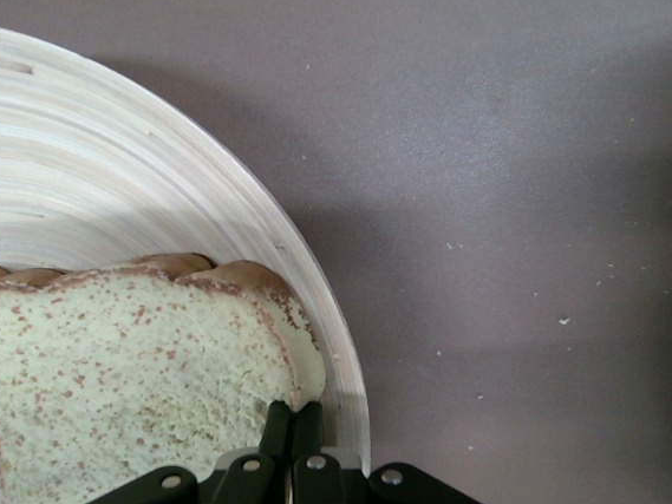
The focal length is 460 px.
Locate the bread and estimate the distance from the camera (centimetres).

(123, 367), 15.9 cm

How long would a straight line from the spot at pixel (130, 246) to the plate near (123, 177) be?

2.7 cm

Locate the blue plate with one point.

There isn't a blue plate in this view.

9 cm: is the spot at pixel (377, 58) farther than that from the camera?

yep

